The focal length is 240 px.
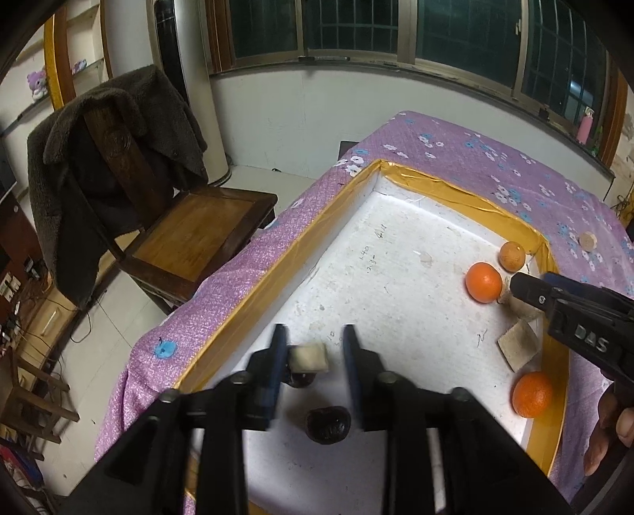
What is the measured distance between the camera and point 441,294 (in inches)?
7.03

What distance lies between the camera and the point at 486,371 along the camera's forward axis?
13.6 centimetres

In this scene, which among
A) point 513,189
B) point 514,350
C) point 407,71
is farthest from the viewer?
point 407,71

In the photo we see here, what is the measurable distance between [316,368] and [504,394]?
0.487ft

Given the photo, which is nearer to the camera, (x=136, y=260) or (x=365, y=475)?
(x=365, y=475)

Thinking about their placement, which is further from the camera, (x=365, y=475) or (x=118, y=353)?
(x=118, y=353)

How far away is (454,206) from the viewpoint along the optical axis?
0.736ft

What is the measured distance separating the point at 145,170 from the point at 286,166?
122.2 cm

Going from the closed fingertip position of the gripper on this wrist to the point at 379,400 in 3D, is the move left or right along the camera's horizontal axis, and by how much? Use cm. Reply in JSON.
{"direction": "right", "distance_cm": 2.1}

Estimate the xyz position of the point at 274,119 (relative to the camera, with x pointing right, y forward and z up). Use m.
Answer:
(-0.266, 1.400, 0.988)

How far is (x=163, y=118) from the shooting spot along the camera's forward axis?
21.88 inches

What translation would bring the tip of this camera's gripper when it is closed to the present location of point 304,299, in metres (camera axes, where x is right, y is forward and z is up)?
(-0.007, 0.045, 0.012)

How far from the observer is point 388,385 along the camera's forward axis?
2.82 inches

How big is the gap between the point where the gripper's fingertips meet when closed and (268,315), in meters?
0.040

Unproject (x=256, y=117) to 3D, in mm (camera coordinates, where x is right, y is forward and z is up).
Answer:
(-405, 1435, 1048)

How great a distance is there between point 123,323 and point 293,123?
1.550 meters

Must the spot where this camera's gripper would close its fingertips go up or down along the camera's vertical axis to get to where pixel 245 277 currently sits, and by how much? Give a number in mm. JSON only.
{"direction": "up", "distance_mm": 28}

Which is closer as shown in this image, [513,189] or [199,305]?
[199,305]

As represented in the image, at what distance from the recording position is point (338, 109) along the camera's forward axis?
3.884 feet

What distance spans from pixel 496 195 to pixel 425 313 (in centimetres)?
27.1

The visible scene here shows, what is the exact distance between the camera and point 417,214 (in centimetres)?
23.8

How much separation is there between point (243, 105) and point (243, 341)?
70.24 inches

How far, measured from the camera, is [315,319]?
16.6 cm

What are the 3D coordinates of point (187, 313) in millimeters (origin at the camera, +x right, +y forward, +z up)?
(-97, 166, -35)

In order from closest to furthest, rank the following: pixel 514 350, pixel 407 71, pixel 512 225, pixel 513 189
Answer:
pixel 514 350
pixel 512 225
pixel 513 189
pixel 407 71

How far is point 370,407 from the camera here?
6.6cm

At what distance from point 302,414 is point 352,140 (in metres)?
1.462
